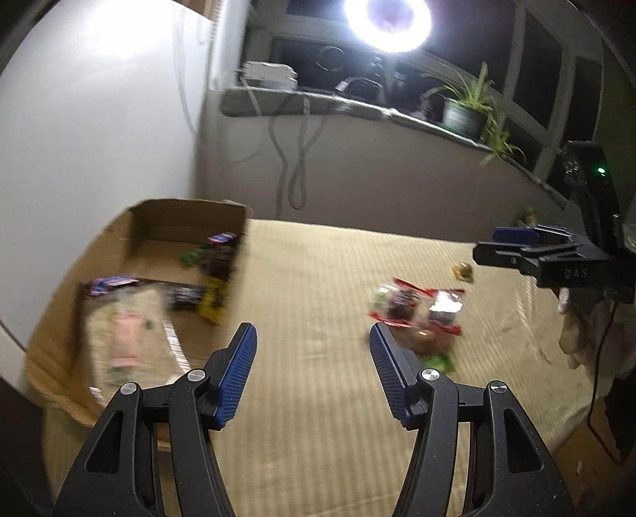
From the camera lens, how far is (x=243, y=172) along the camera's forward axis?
616 millimetres

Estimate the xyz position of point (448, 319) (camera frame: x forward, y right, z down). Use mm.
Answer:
(232, 146, 62)

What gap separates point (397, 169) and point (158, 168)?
1.952 ft

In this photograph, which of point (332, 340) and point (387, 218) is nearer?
point (332, 340)

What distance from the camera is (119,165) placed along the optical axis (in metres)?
0.239

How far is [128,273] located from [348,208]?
59.3 centimetres

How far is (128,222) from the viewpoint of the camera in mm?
241

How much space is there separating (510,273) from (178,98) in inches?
29.28

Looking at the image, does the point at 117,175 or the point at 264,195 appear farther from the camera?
the point at 264,195

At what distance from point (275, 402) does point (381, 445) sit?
0.096 metres

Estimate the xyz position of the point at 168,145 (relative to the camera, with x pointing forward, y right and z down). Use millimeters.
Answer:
(372, -283, -228)

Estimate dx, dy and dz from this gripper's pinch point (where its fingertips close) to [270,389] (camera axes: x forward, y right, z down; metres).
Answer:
(0.050, -0.036, 0.070)

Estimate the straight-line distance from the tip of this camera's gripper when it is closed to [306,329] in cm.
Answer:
10.9

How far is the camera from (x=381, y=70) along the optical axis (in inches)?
21.32

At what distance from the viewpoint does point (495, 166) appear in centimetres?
61.6

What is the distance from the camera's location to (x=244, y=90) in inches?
18.59

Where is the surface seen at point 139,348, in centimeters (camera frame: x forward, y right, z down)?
(14.0, -13.1, 6.4)

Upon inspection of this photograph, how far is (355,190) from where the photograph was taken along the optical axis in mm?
664

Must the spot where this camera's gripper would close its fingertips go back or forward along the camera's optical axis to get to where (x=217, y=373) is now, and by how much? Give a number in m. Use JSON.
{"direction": "back", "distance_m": 0.056}

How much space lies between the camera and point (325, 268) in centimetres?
30.7

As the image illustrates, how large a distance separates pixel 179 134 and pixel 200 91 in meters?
0.143

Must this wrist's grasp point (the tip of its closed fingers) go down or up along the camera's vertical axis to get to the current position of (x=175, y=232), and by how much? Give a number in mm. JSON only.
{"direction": "up", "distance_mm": 75}

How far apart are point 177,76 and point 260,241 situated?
379mm

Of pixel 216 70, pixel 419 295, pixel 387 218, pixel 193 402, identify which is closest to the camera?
pixel 193 402

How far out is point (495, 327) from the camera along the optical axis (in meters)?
0.267

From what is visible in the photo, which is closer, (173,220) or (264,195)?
(173,220)

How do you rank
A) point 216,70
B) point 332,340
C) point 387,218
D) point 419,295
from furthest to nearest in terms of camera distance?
point 387,218
point 216,70
point 419,295
point 332,340
